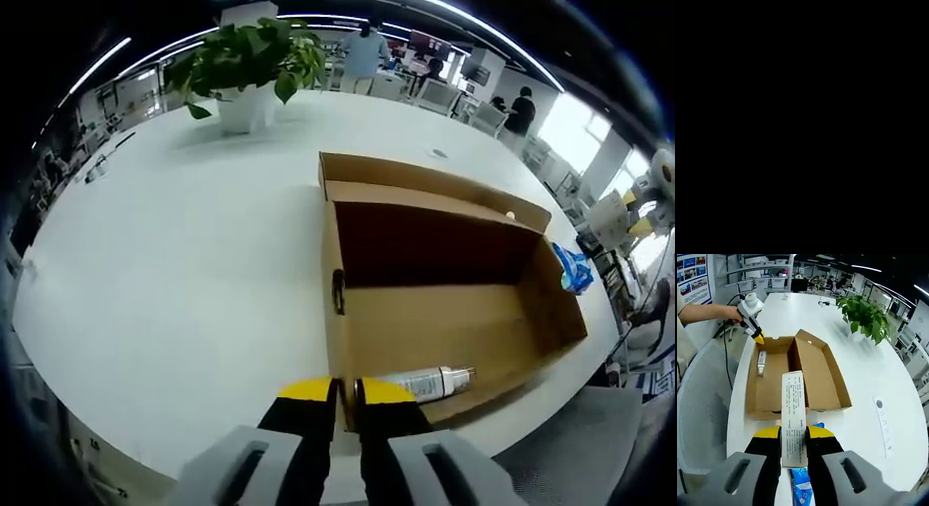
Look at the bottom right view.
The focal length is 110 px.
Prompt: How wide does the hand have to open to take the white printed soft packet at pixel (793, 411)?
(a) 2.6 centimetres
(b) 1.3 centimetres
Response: a

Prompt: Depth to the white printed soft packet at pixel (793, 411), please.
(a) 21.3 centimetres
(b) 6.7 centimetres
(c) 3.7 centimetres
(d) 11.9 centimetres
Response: d

